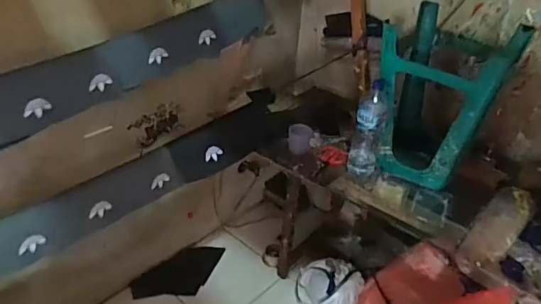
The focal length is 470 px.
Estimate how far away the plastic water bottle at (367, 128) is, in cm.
144.4
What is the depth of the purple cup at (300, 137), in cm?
152.5
